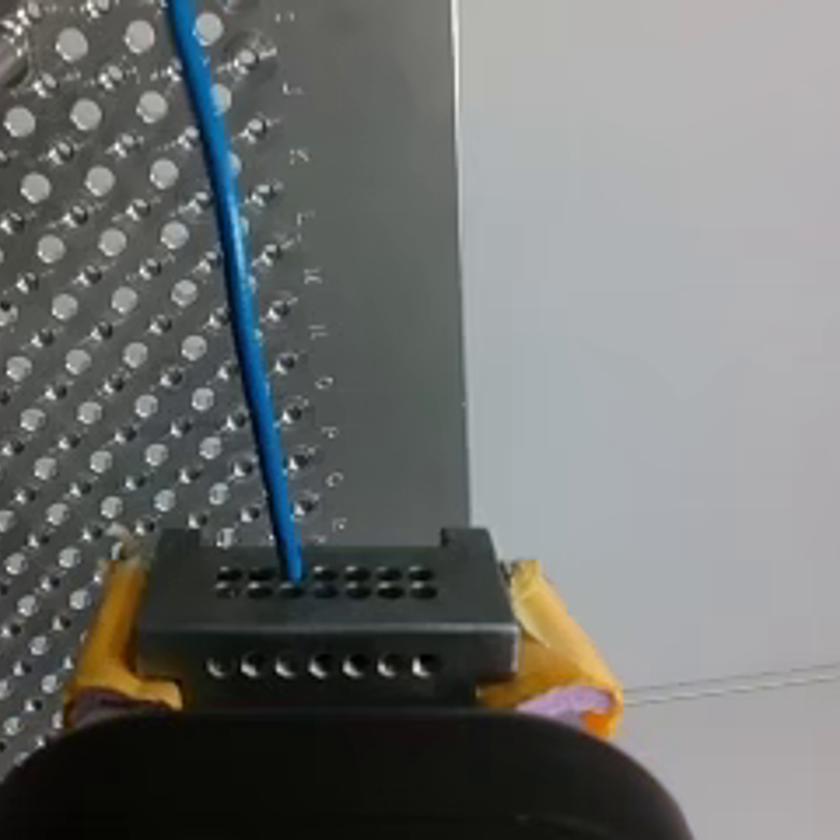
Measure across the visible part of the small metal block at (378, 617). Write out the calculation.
True span: about 4.3 cm
Opposite edges: (138, 617), (512, 617)
Span in pixels = 512 - 138 = 374 px
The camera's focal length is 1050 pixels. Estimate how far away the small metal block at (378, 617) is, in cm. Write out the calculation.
Depth = focal length * true span / span in pixels = 1050 * 4.3 / 374 = 12.1 cm
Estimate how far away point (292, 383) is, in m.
0.367
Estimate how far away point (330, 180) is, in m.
0.333
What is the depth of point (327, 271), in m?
0.348
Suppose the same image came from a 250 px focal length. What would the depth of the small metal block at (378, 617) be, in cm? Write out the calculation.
Depth = focal length * true span / span in pixels = 250 * 4.3 / 374 = 2.9 cm
